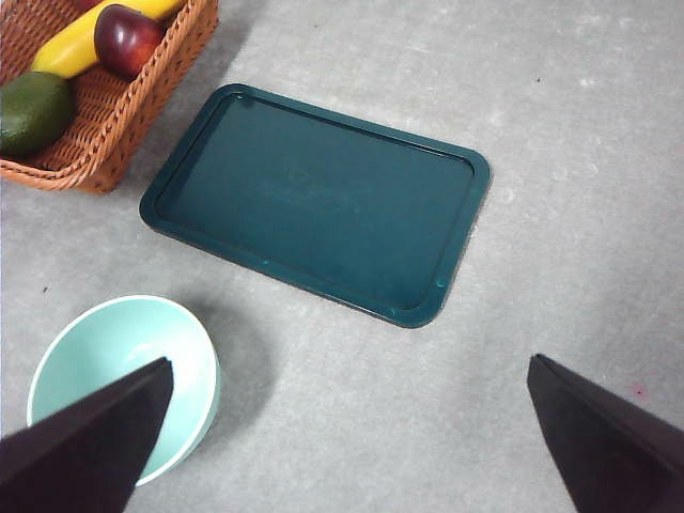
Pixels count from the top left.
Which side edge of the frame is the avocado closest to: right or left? left
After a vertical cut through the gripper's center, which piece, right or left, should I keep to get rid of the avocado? right
